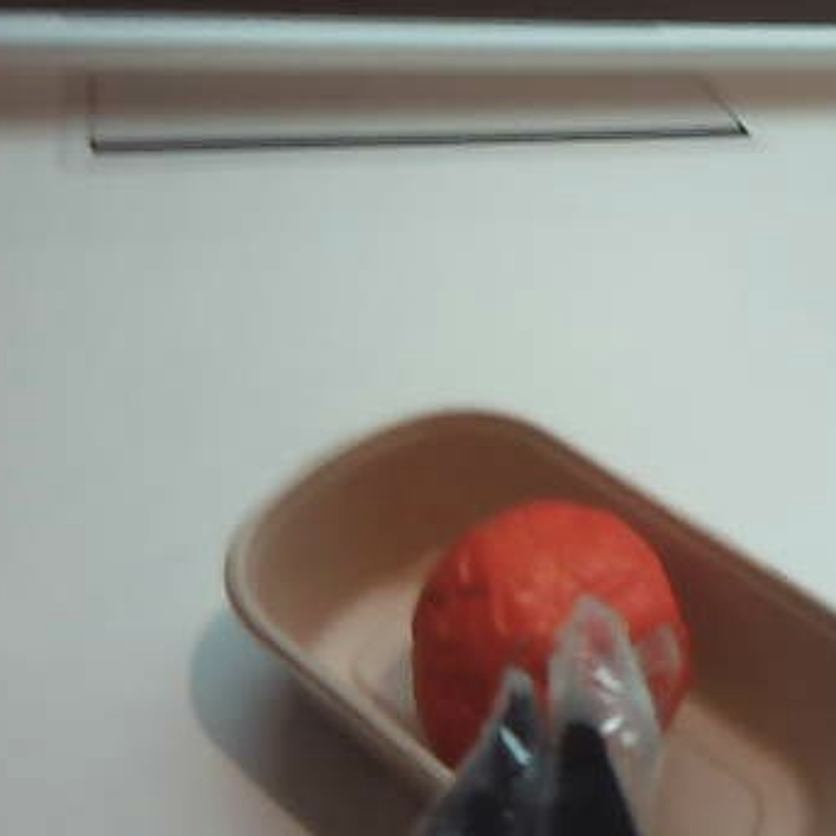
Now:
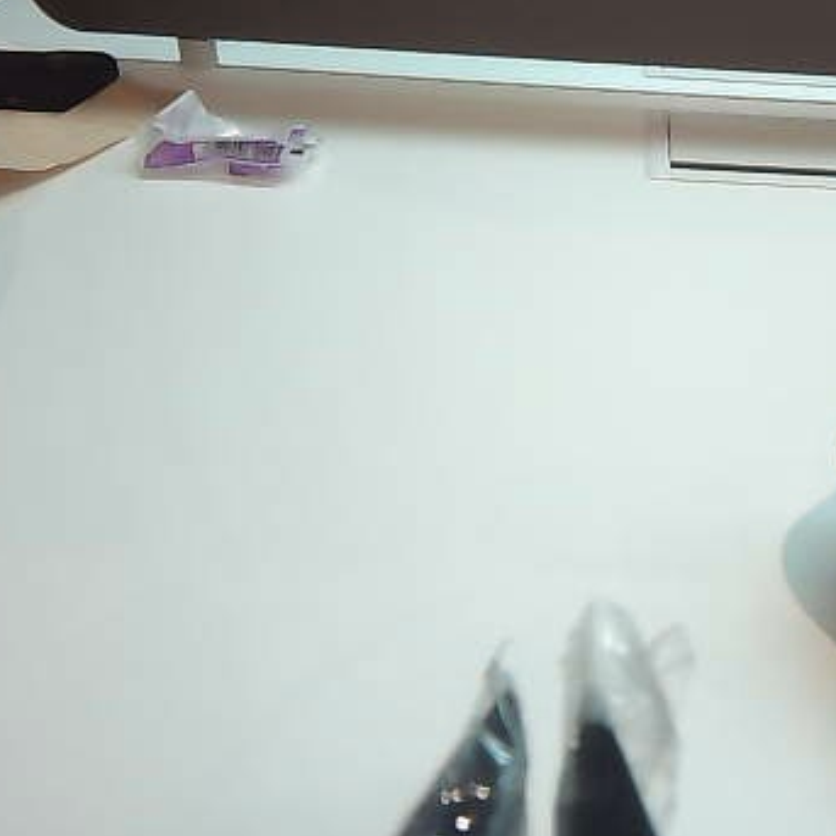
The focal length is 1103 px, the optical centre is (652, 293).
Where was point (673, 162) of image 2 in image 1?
[96, 143]
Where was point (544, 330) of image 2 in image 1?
out of view
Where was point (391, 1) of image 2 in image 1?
out of view
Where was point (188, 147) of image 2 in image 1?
out of view
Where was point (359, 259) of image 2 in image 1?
out of view
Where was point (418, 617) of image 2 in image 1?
out of view
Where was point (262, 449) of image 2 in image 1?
out of view
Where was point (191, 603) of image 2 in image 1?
out of view
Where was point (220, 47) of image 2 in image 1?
out of view
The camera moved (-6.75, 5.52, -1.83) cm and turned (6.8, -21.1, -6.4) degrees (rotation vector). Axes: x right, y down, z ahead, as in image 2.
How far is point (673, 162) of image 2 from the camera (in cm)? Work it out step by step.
In image 1: (96, 143)
Lens distortion: small
Corrected for the turn = (96, 143) rotated by (-6.8, 21.1, 6.4) degrees = (556, 251)
Disparity in x = 556 - 673 = -117 px
Pixels from centre = 556 - 652 = -96 px
Depth = (focal length × move right - pixels from centre × move ahead) / disparity = (1103 × (-6.75) - (-96) × (-1.83)) / (-117) = (-7445.25 - 175.68) / (-117) = -7620.93 / (-117) = 65.1 cm
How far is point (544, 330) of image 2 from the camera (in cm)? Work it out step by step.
In image 1: out of view, so can't triangulate
Depth ≈ 46.7 cm
